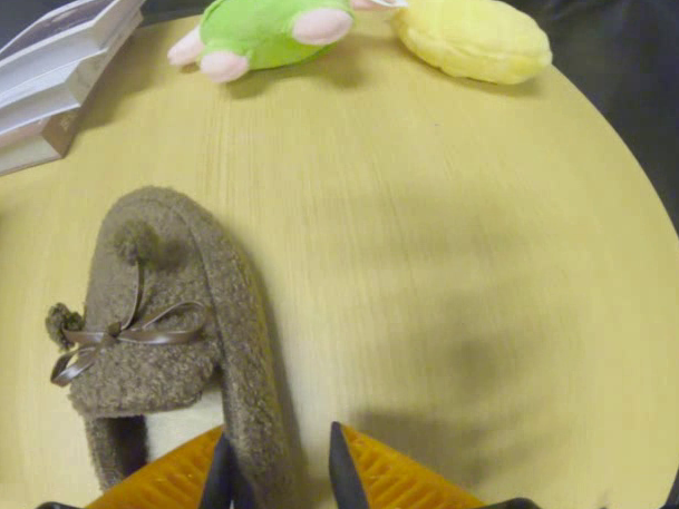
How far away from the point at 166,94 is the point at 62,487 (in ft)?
1.332

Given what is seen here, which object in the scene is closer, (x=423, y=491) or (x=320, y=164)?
(x=423, y=491)

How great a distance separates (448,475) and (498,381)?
73mm

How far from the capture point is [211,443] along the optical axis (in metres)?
0.117

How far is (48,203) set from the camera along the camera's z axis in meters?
0.241

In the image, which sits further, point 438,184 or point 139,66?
point 139,66

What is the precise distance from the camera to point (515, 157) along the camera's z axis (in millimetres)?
300

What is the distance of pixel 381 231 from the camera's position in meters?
0.245

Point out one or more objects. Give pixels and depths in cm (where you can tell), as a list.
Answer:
- yellow plush [472,33]
- brown fuzzy slipper [161,322]: 13.1 cm
- wooden table [462,267]: 23.8 cm
- green plush toy [272,22]: 24.4 cm

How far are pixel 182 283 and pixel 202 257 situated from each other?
18mm

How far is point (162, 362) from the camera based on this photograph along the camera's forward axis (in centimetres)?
12.0

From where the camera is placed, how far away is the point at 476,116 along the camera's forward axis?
324 mm

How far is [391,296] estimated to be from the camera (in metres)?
0.223

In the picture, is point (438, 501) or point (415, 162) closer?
point (438, 501)

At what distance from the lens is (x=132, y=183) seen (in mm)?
252

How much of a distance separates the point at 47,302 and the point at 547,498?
39.2 cm

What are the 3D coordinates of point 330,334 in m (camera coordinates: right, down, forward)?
(-0.005, 0.053, 0.207)

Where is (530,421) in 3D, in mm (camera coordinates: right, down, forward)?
(129, 118, 192)
